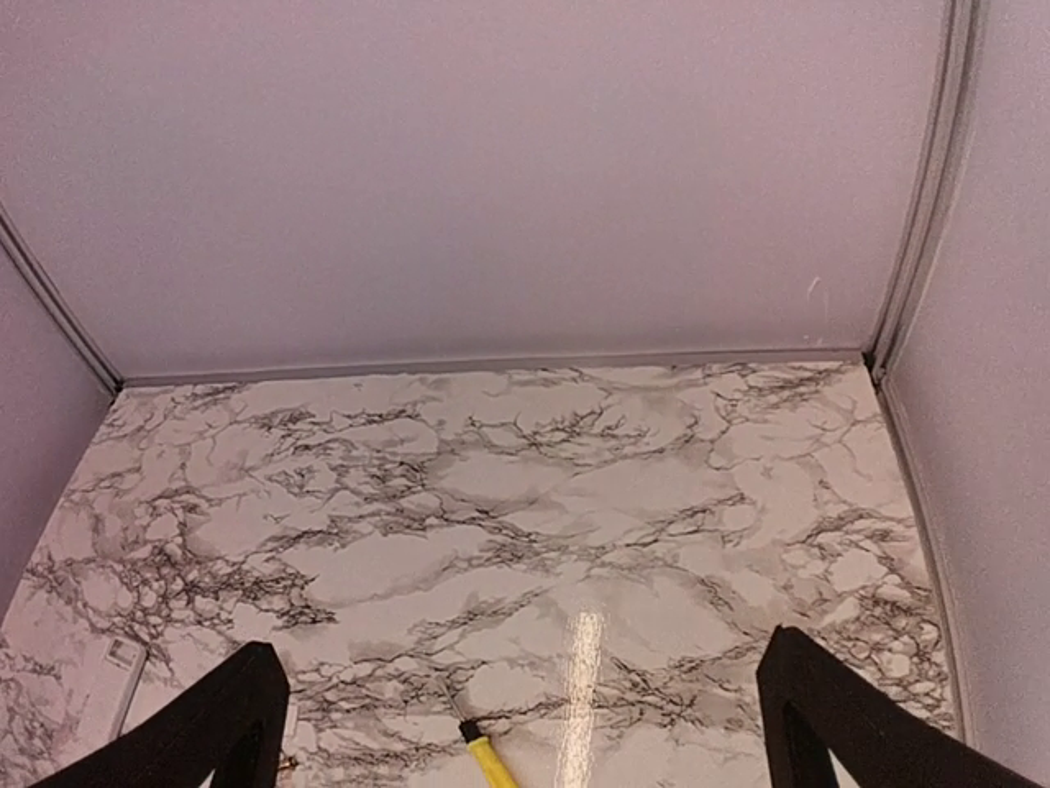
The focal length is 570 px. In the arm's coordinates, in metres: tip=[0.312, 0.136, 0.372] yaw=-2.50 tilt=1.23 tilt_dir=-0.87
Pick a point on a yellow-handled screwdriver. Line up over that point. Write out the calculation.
Yellow-handled screwdriver: at (479, 746)
Going straight down, the gripper lands at: (598, 784)
Error right in the picture ≈ -0.090 m
Error up in the picture ≈ 0.035 m
Picture right, in the arm's axes = (cos(yaw), sin(yaw)) = (cos(-2.50), sin(-2.50)) = (-0.801, -0.598)
Picture up, in the arm's axes = (-sin(yaw), cos(yaw)) = (0.598, -0.801)
Move = error right * picture right + error up * picture up = -0.090 * (-0.801, -0.598) + 0.035 * (0.598, -0.801) = (0.093, 0.026) m
Goal = tip + move = (0.312, 0.136) + (0.093, 0.026) = (0.405, 0.162) m
Length of the move = sqrt(0.093^2 + 0.026^2) = 0.097 m
Already lined up (within 0.02 m)? 0.097 >= 0.02, so no
